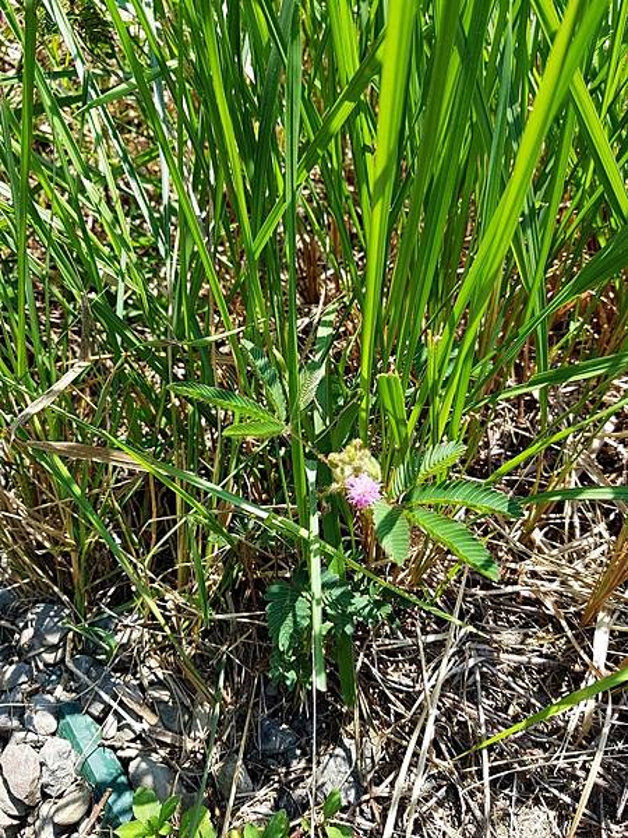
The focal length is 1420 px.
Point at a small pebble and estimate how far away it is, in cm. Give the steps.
Pixel: (57, 766)
Edge pixels: (56, 796), (57, 736)
Apparent span = sqrt((57 - 56)^2 + (796 - 736)^2) = 60 px
Real span: about 3.1 cm
Distance from the camera = focal length * real span / apparent span = 1420 * 3.1 / 60 = 73.4 cm
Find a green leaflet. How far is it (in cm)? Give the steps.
Pixel: (465, 497)
Edge pixels: (410, 492), (519, 506)
Apparent span = sqrt((519 - 410)^2 + (506 - 492)^2) = 110 px
Real span: about 4.8 cm
Distance from the camera = focal length * real span / apparent span = 1420 * 4.8 / 110 = 62.0 cm
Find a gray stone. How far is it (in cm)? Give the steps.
Pixel: (339, 774)
Edge pixels: (337, 746), (345, 805)
Apparent span = sqrt((345 - 337)^2 + (805 - 746)^2) = 60 px
Real span: about 3.0 cm
Distance from the camera = focal length * real span / apparent span = 1420 * 3.0 / 60 = 71.0 cm
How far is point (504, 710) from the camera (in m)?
0.745
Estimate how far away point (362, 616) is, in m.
0.691
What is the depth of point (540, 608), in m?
0.771
